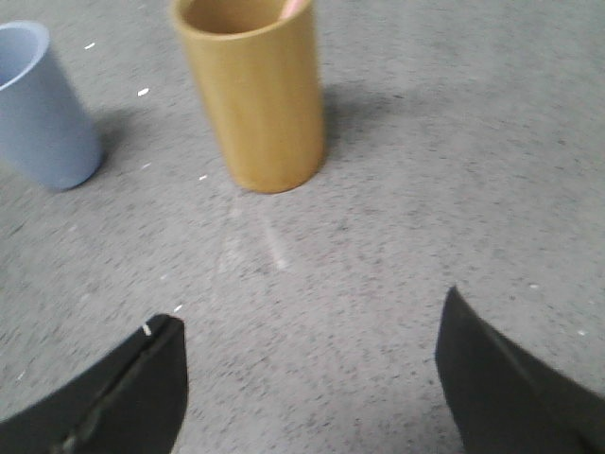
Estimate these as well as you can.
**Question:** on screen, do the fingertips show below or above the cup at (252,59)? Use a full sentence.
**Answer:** In the photo, the fingertips are below the cup at (252,59).

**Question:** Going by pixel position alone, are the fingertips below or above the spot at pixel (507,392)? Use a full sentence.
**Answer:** The fingertips appear above the spot at pixel (507,392) in the camera image.

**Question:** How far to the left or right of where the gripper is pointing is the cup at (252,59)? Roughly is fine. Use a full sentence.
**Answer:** The side-to-side move that centers the gripper on the cup at (252,59) is 3 cm left.

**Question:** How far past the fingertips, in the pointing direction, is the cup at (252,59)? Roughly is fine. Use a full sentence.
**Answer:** The remaining forward travel before the fingers are even with the cup at (252,59) is 17 cm.

